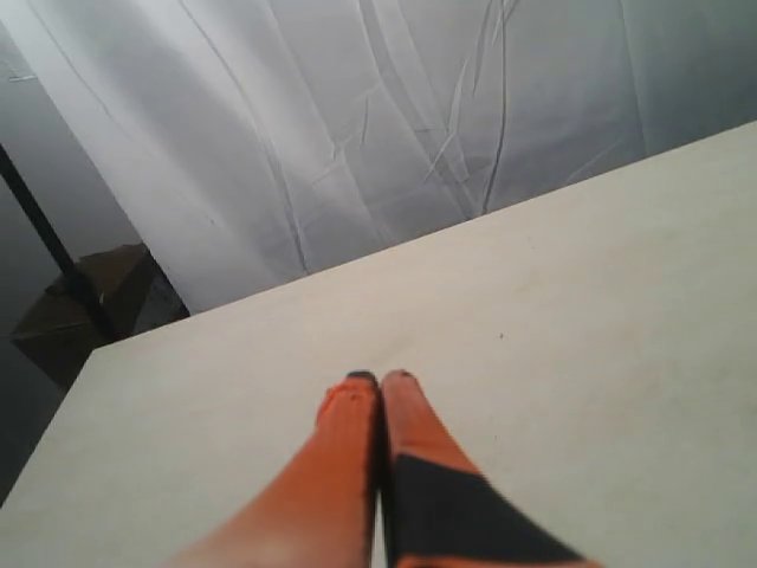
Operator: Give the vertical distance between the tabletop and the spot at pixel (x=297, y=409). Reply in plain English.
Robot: Its height is 0.000 metres.
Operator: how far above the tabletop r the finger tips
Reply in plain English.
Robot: I'd estimate 0.252 metres.
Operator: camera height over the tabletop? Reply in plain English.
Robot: It's 0.334 metres up.
